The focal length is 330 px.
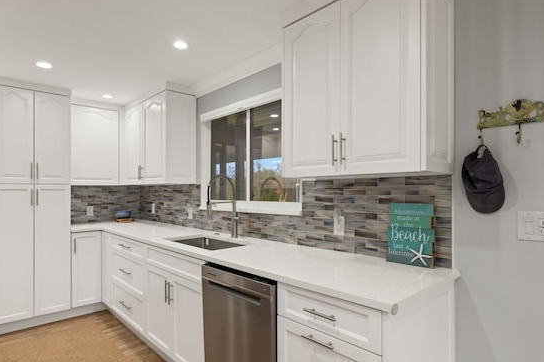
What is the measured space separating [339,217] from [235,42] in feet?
4.66

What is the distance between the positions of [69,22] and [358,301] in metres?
2.28

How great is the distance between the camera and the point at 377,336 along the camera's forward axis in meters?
1.20

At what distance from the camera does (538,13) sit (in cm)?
143

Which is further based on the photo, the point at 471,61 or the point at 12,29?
the point at 12,29

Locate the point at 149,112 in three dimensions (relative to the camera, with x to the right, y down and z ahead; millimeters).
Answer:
(-1296, -721, 3526)

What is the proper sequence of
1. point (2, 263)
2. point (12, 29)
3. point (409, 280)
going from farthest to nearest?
1. point (2, 263)
2. point (12, 29)
3. point (409, 280)

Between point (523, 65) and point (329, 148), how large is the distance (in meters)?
0.90

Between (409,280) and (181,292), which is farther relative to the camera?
(181,292)

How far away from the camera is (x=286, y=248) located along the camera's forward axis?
7.48 ft

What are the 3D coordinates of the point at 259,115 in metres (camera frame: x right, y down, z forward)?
(-0.11, -0.56, 2.89)

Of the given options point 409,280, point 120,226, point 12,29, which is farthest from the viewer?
point 120,226

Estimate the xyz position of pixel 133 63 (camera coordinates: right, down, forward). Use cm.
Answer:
(-113, -96, 274)

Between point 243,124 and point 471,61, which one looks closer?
point 471,61

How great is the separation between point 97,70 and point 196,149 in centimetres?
110

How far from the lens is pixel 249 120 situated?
2969 millimetres

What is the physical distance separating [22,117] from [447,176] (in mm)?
3637

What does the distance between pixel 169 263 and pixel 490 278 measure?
6.38 ft

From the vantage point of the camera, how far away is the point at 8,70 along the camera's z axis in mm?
2880

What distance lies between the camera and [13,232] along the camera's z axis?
10.1 feet

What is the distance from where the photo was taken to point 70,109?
11.5 feet

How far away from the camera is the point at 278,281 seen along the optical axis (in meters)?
1.58

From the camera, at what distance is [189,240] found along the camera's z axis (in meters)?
2.90
